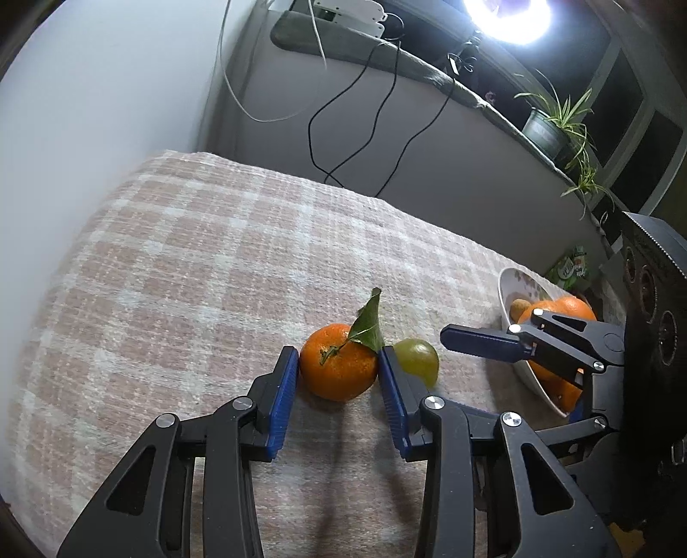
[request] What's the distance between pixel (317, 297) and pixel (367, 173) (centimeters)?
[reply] 43.5 centimeters
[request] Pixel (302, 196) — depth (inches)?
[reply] 8.9 inches
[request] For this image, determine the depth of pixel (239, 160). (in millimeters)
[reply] 474 millimeters
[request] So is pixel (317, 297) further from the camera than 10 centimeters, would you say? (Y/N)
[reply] Y
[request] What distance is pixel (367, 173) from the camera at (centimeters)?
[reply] 51.9 centimeters
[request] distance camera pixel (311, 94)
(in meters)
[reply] 0.379 meters
